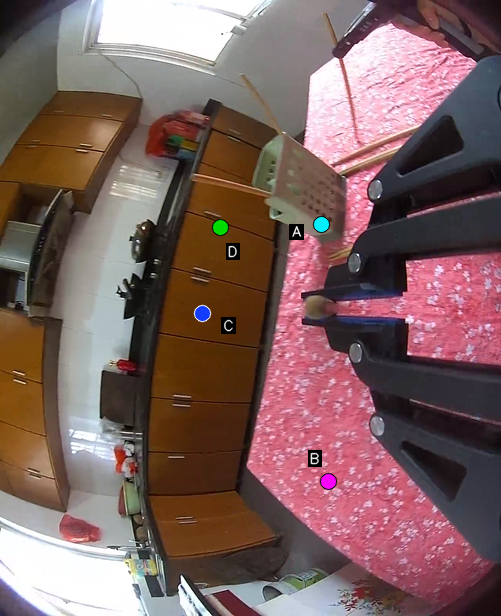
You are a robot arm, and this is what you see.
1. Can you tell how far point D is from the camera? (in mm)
1487
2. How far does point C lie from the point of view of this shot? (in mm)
1411
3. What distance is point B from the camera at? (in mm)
259
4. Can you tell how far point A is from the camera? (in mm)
331
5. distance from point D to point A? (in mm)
1263
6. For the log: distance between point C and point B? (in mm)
1239
